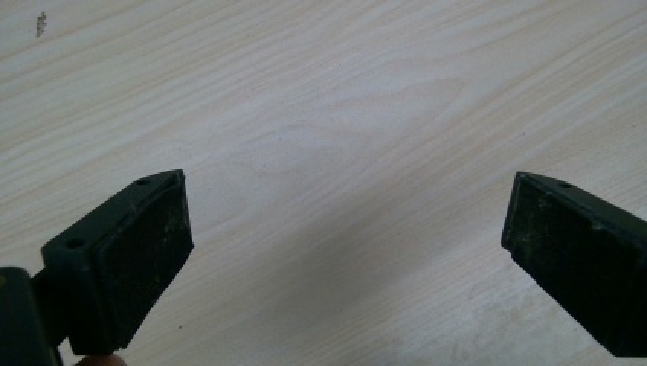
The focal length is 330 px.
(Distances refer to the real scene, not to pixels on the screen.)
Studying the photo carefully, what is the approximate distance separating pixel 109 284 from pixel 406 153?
134 millimetres

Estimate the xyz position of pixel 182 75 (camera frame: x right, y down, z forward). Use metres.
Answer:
(-0.076, -0.058, 0.178)

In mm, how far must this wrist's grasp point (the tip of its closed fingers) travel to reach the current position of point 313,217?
52

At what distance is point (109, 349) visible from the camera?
0.068 m

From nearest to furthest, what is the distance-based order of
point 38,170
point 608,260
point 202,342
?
point 608,260 → point 202,342 → point 38,170

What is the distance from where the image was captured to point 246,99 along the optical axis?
174mm

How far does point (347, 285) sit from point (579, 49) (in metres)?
0.172

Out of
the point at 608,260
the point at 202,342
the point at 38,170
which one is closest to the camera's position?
the point at 608,260

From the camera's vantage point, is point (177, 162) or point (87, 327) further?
point (177, 162)

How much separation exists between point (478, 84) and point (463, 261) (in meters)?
0.090

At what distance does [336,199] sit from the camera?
0.161 metres

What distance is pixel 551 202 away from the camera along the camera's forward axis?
76mm

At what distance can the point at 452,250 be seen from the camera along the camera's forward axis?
0.505 ft

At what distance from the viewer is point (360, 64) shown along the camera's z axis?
17.5 centimetres

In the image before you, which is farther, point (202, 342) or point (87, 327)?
point (202, 342)

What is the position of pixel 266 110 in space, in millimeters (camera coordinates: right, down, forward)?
(-30, -38, 172)

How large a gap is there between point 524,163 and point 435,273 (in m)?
0.070

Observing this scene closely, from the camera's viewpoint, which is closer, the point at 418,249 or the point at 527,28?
the point at 418,249

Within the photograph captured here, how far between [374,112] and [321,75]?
0.035m

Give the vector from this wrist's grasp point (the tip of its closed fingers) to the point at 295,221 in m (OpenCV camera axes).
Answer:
(-0.024, 0.017, 0.048)

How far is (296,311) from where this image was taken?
15.1 cm

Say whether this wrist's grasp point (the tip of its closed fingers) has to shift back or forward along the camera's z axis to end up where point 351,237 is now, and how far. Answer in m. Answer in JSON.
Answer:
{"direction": "forward", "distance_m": 0.045}

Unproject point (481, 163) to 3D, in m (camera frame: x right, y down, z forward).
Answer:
(0.077, -0.010, 0.162)

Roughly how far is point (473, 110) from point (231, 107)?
4.91 inches

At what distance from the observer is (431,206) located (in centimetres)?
15.9

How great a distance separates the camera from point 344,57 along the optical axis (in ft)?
0.579

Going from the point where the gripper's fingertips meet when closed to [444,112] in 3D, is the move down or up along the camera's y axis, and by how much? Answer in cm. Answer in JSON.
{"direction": "up", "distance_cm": 3.8}
